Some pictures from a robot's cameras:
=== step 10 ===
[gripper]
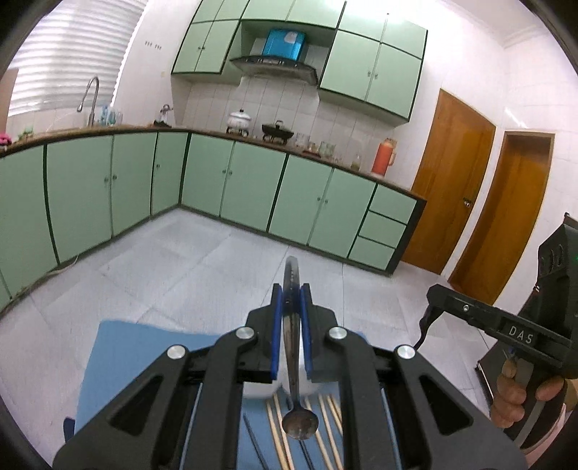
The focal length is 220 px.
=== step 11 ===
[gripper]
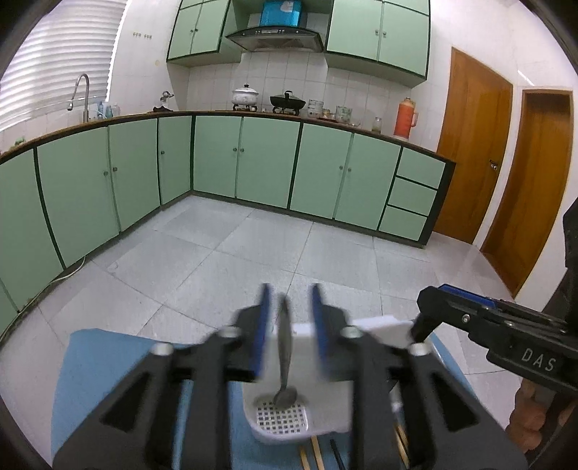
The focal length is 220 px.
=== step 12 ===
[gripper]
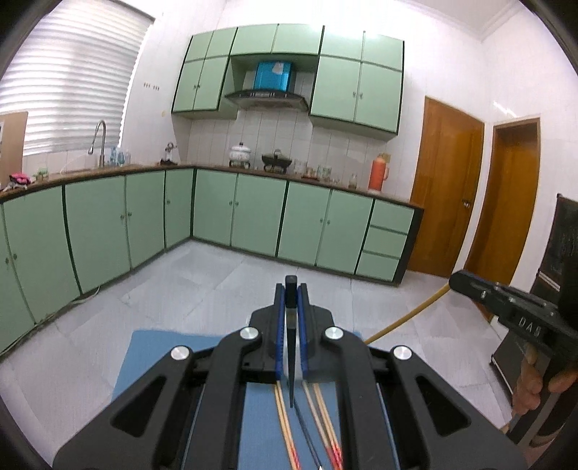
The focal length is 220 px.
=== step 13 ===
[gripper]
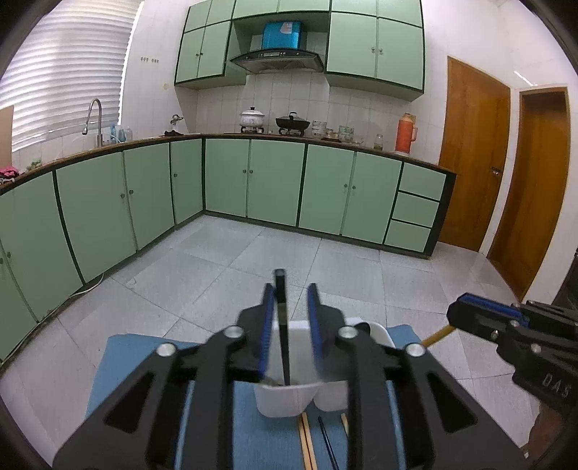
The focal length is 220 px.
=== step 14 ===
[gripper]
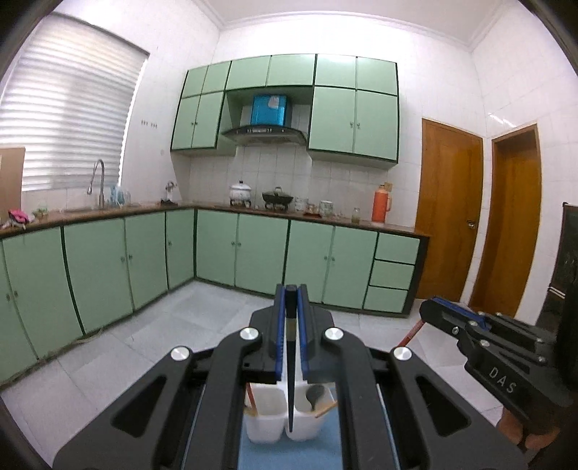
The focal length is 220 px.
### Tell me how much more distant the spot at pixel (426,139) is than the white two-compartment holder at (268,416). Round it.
That's about 1.6 meters.

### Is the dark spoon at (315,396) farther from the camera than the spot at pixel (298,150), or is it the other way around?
That would be the spot at pixel (298,150).

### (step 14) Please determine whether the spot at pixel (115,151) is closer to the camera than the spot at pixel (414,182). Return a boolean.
true

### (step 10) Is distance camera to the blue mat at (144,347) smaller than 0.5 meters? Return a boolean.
true

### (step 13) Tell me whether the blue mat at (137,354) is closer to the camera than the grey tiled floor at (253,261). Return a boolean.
true

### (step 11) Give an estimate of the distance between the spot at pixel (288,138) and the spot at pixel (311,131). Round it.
Around 0.2 meters.

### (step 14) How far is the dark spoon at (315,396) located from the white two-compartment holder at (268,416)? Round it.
Best guess: 0.1 meters.

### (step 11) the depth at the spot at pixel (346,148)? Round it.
It's 1.4 meters away.

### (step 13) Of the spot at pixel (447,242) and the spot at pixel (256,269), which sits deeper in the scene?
The spot at pixel (447,242) is more distant.

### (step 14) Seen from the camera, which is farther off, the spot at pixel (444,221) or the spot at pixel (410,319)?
The spot at pixel (444,221) is the farther one.

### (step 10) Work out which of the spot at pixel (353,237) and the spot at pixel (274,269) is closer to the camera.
That would be the spot at pixel (274,269).

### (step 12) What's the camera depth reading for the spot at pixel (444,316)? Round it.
1.5 meters, roughly.

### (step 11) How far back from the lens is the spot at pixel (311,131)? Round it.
Looks like 1.4 meters.

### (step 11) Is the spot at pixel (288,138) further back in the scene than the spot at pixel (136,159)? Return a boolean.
true

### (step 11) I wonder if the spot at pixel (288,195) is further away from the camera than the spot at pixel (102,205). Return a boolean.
true

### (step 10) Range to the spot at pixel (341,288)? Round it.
The depth is 1.5 meters.

